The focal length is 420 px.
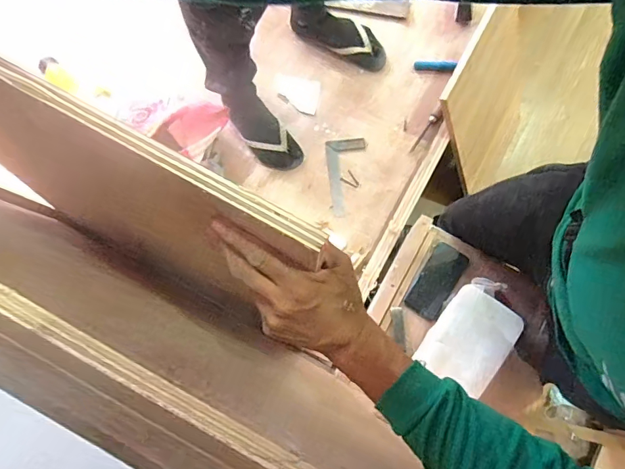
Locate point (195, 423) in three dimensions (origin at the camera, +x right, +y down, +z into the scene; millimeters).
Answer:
(-86, 140, 320)

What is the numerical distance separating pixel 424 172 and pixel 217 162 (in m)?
0.528

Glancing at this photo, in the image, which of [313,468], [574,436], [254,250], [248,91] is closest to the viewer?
[313,468]

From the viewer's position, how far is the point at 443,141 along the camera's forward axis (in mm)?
1038

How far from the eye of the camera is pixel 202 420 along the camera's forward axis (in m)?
0.321

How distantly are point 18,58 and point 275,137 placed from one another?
0.688 m

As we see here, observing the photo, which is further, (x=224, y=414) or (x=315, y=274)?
(x=315, y=274)

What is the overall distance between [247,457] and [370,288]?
0.682 meters

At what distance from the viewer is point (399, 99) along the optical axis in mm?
1121

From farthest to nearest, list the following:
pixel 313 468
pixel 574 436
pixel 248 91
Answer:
pixel 574 436, pixel 248 91, pixel 313 468

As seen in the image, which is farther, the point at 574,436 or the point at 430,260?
the point at 574,436

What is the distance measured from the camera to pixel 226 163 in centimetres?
112.0

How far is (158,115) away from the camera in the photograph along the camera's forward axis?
102.5 centimetres

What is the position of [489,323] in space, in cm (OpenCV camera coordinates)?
(32.3, 16.2, 74.0)

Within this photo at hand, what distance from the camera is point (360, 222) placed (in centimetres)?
107.8

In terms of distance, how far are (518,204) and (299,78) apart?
70.5cm

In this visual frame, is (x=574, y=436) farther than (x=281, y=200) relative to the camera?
Yes

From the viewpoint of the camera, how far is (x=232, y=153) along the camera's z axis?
1126 mm

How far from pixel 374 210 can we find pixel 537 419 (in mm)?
841

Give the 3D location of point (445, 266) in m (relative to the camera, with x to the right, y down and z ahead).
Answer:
(0.284, 0.067, 0.874)

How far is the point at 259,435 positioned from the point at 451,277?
649 millimetres

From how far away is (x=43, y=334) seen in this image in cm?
34.1

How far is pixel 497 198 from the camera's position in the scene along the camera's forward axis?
74.2 cm
